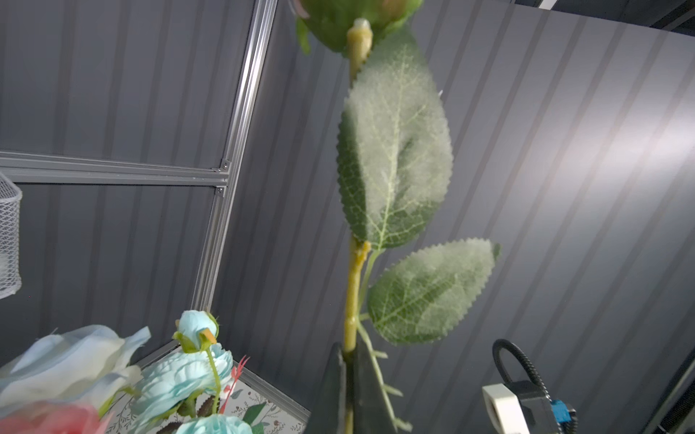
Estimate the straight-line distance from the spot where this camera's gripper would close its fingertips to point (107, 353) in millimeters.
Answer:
152

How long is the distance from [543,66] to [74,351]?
661 millimetres

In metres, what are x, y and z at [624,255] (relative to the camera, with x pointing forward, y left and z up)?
(0.430, -0.490, -0.063)

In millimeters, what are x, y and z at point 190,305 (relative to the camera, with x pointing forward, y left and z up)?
(714, 462, -243)

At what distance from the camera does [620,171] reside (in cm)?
41.9

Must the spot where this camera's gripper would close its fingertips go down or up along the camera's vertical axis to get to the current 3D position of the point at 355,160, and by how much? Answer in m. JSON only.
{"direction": "up", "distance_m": 0.065}

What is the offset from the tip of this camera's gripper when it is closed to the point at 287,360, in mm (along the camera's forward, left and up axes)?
(578, 167, -318)

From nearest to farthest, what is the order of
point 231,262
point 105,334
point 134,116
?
1. point 105,334
2. point 134,116
3. point 231,262

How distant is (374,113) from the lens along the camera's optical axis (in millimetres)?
65

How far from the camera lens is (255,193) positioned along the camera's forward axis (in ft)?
2.113

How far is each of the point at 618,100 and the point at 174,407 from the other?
2.324 ft

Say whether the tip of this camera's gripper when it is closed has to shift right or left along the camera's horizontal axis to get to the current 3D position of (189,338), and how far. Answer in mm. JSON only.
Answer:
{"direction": "left", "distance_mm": 120}

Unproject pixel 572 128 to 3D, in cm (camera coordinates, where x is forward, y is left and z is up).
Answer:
(43.1, -39.8, 14.7)

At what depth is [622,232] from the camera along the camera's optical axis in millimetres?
428

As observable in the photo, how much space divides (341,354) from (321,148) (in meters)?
0.529

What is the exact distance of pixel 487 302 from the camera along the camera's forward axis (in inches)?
19.84

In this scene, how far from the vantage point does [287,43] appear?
570 mm

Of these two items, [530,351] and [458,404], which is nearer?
[530,351]

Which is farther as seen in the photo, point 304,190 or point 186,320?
point 304,190

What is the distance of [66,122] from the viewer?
1.142 ft

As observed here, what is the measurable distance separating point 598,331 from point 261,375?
2.617 ft

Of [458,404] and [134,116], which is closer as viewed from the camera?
[134,116]

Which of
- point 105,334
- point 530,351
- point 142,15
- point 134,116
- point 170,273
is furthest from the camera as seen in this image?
point 170,273

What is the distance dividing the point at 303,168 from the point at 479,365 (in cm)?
56.9

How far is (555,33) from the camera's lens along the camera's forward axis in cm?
42.2

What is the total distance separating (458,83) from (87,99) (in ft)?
2.027

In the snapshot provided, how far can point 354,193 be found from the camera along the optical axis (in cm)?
6.9
